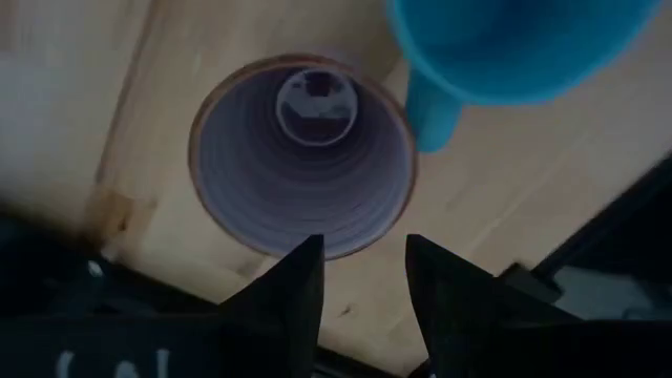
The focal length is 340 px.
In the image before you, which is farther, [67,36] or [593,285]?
[593,285]

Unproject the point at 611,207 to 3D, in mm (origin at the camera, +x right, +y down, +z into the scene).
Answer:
(209, 11, 258)

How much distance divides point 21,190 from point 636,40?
16.51 inches

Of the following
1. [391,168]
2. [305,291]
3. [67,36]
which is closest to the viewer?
[305,291]

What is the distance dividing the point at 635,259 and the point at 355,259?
0.23 meters

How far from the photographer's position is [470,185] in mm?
246

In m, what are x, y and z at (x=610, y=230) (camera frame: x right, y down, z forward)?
(0.216, 0.030, 0.267)

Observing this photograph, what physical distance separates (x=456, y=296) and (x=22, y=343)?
68 millimetres

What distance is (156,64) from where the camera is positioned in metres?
0.20

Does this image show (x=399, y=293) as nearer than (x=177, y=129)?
No

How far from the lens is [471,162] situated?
23.8 cm

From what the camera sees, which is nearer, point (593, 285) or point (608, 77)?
point (608, 77)

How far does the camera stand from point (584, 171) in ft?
0.80

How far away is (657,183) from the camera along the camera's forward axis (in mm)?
248

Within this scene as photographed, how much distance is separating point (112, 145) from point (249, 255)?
0.406 ft

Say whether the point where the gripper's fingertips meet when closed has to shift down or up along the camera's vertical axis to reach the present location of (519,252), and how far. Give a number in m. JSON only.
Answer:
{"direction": "down", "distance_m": 0.030}

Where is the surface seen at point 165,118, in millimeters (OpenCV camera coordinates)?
(-112, -48, 220)

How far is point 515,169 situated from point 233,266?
227 millimetres

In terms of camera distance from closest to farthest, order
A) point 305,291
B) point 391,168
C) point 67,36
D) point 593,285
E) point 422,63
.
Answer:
point 305,291, point 422,63, point 391,168, point 67,36, point 593,285

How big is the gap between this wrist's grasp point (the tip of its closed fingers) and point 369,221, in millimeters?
35

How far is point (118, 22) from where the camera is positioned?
194 mm

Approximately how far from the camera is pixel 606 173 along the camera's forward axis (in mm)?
245

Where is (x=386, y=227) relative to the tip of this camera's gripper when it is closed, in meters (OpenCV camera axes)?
(0.010, -0.005, 0.031)

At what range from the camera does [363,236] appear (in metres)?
0.14

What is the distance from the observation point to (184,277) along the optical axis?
0.919 feet

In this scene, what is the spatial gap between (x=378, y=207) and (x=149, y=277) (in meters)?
0.23

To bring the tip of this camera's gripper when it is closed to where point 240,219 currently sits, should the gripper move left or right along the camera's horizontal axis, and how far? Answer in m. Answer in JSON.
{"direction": "left", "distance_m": 0.051}
